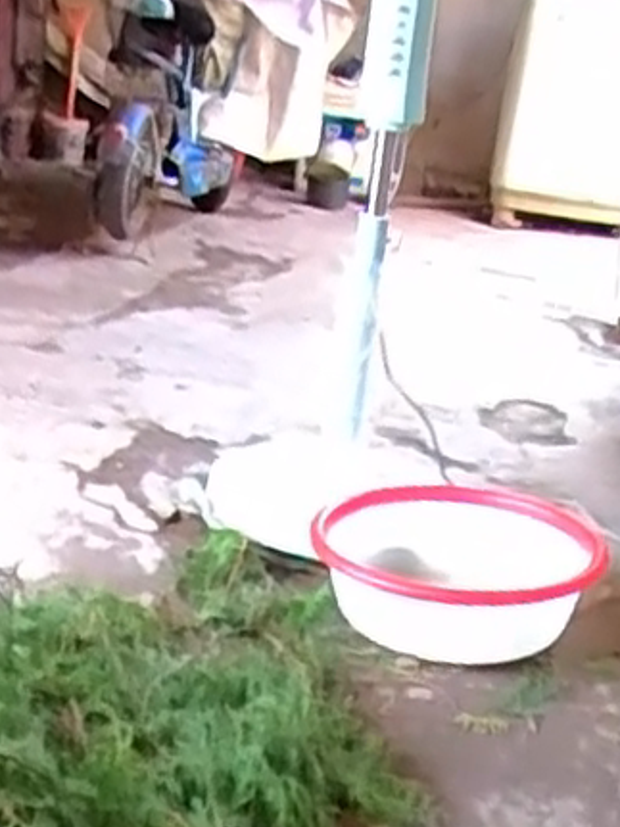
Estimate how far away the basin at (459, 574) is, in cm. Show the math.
Opposite edges: (312, 548), (609, 548)
Physical span ≈ 38.1 cm
Span in the image = 609 - 312 = 297 px
Focal length ≈ 1200 px
Distance = focal length · physical span / span in the image = 1200 · 38.1 / 297 = 153.9 cm
